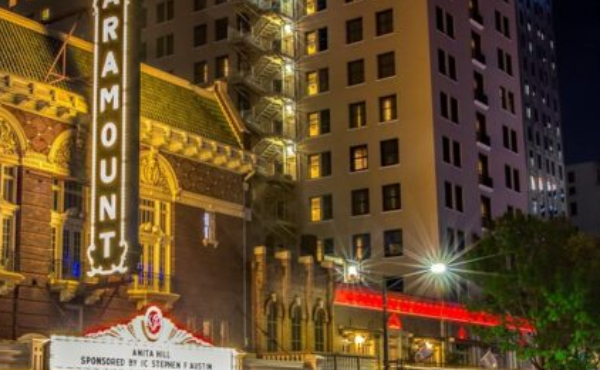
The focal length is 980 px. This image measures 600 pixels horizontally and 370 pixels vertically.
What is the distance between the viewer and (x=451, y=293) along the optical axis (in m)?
67.4

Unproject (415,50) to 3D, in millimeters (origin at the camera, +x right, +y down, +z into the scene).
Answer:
(8208, -9527, 69741)

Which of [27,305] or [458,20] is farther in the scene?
[458,20]

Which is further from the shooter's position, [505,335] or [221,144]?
[505,335]

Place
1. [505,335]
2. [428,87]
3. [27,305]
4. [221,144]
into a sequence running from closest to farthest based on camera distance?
[27,305] < [221,144] < [505,335] < [428,87]

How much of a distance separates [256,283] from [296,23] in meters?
33.8

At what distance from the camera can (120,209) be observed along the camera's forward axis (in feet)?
121

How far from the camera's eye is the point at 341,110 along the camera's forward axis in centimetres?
7215

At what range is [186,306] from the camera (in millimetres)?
43346

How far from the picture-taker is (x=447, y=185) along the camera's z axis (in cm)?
6876

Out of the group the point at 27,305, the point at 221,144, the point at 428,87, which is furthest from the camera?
the point at 428,87

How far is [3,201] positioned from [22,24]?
27.5 feet

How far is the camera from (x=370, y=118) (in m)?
70.9

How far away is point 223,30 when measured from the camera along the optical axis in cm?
7444

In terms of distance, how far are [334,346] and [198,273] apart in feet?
34.3

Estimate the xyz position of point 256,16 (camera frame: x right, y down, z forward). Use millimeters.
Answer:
(-3295, -12776, 74317)

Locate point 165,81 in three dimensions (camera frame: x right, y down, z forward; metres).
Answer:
(-6.41, -4.92, 46.63)

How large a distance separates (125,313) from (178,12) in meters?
42.1

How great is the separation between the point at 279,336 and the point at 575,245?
17.8 m

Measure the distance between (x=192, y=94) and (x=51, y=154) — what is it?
11681mm

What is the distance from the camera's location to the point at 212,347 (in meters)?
39.7

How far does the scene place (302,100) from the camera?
244ft
